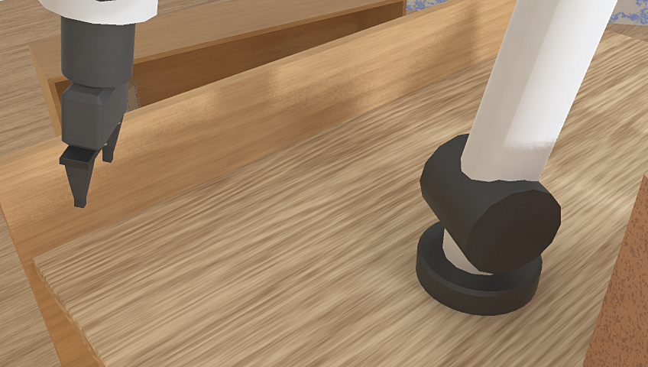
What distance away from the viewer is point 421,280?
0.690 m

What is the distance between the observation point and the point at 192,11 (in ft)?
4.046

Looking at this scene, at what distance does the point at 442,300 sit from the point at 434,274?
0.098ft

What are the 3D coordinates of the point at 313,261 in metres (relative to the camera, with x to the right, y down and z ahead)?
(-0.012, 0.090, 0.735)

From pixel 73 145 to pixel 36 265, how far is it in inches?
13.59

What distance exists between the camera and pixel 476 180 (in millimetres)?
610

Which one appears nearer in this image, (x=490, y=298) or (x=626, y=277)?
(x=626, y=277)

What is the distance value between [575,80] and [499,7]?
0.639 meters

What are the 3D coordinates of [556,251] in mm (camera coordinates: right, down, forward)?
(271, 79, 740)

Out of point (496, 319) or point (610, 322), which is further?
point (496, 319)

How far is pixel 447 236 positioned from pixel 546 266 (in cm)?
13.6

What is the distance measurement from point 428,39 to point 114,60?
70.6cm

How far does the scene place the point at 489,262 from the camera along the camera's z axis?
24.51 inches

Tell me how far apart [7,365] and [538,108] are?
61.07 inches

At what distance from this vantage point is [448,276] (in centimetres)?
65.9

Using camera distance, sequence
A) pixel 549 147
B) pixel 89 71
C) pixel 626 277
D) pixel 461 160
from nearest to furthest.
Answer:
pixel 89 71
pixel 626 277
pixel 549 147
pixel 461 160

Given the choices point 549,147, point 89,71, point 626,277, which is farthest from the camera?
point 549,147

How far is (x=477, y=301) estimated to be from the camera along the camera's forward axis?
64.4 centimetres

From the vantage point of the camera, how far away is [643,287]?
0.489 meters

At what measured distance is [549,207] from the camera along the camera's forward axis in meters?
0.603

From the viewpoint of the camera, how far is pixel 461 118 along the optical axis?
3.280 feet

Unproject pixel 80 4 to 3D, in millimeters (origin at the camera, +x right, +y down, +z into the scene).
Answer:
(-152, -112, 396)
